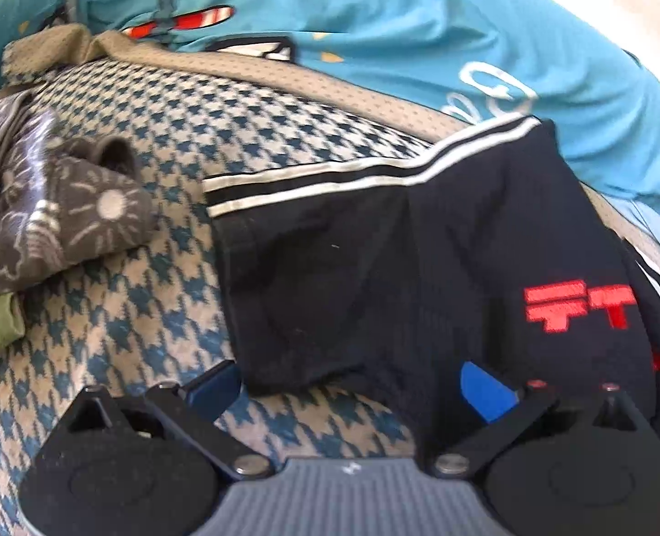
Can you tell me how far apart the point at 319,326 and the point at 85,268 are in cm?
14.9

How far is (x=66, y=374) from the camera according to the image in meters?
0.136

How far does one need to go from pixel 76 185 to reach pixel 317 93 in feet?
0.707

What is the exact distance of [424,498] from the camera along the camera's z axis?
0.047 metres

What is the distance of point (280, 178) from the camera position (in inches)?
8.39

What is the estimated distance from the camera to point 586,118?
0.233m

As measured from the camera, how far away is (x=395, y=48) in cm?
25.4

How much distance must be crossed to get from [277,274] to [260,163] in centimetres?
9.7

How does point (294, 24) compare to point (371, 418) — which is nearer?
point (371, 418)

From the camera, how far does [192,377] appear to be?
0.497 feet

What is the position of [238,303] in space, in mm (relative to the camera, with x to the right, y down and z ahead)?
(-46, 17, 164)

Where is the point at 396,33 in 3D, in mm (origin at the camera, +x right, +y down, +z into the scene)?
(54, -208, 244)

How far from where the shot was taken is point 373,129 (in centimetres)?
27.1

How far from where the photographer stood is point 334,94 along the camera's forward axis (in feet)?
0.908

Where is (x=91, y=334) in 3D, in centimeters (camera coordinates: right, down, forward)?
(-12.8, 3.3, 14.6)

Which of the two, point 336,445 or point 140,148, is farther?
point 140,148

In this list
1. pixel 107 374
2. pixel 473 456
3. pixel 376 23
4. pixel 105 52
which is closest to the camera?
pixel 473 456

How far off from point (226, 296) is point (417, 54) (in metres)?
0.258

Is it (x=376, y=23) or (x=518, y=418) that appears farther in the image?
(x=376, y=23)

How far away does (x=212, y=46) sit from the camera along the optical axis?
284 millimetres

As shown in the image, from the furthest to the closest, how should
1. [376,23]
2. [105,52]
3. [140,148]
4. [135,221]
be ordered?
[105,52] → [376,23] → [140,148] → [135,221]

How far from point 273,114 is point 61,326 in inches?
8.72

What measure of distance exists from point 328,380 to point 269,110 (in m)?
0.219
